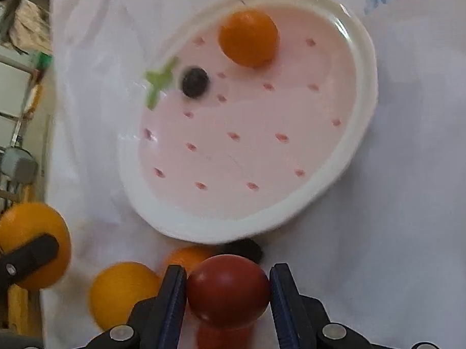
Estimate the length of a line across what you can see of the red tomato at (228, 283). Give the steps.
True size ≈ 2.7 cm
Endpoints: (228, 254), (228, 328)
Size in pixels = 328 − 254 = 74 px
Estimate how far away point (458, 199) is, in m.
0.120
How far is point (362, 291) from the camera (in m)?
0.141
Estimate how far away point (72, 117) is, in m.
0.299
